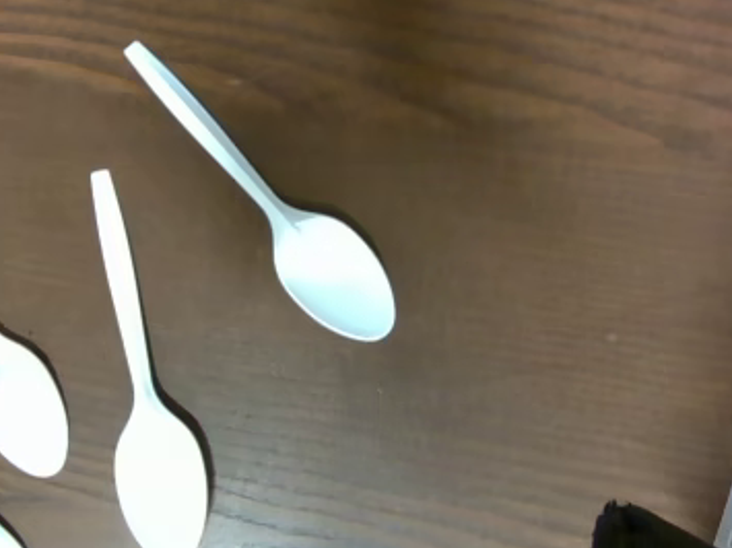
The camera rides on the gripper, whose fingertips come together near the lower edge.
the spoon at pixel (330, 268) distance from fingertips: 7 in
